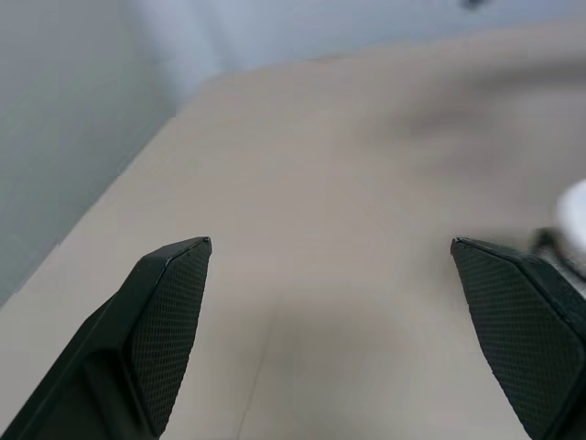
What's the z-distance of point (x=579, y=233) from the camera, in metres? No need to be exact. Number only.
0.18
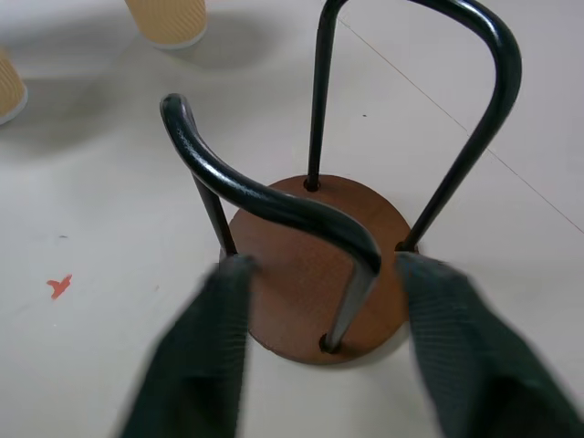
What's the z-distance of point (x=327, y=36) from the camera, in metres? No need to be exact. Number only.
0.13
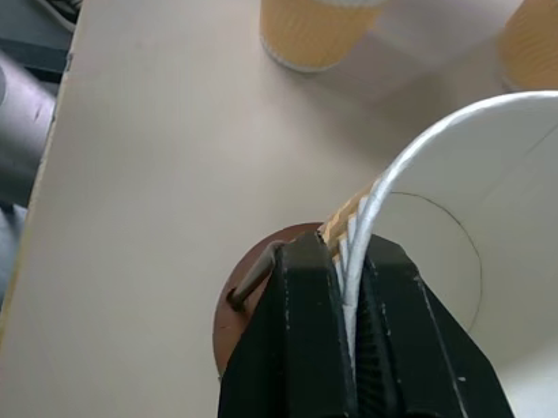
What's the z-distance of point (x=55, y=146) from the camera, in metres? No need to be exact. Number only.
0.26
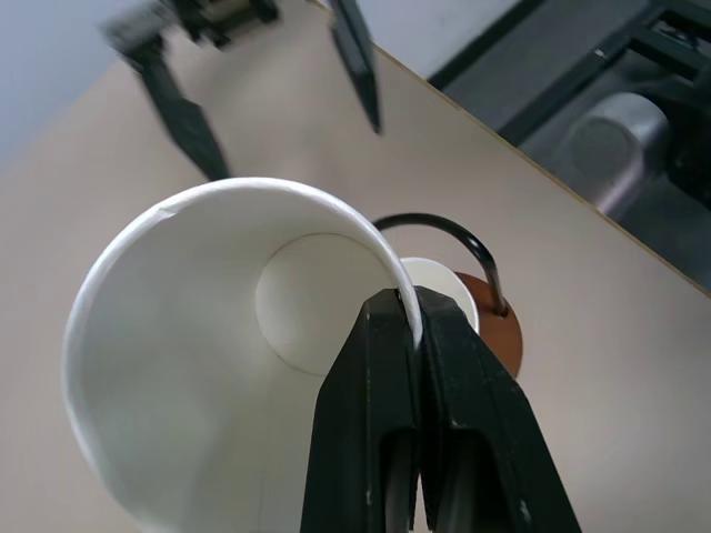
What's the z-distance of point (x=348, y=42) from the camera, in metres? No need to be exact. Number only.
0.19
